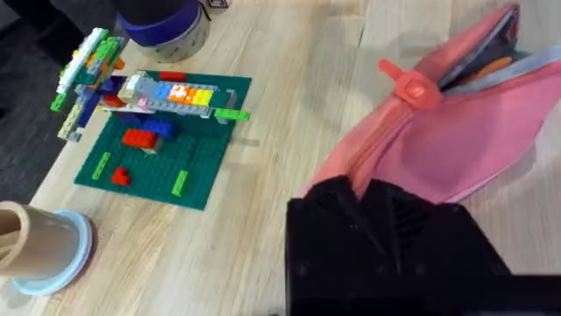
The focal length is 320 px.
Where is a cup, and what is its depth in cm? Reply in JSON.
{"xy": [39, 250], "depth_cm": 26.1}
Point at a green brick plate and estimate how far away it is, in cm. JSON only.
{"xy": [162, 140], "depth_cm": 34.1}
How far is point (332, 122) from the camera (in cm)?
31.8
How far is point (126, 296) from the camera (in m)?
0.279
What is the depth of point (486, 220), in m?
0.249
